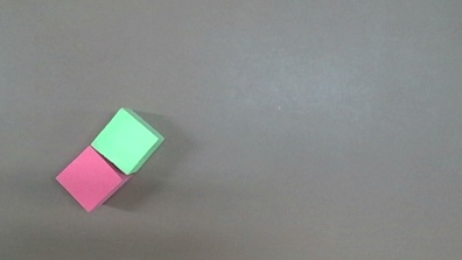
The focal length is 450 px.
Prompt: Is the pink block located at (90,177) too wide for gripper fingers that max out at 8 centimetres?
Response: Nope

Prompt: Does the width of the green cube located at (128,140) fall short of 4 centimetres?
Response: Nope

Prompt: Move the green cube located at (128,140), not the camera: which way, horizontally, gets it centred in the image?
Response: right

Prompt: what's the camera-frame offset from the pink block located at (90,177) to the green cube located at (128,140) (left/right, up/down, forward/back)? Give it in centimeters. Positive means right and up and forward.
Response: (4.8, 4.5, -0.5)

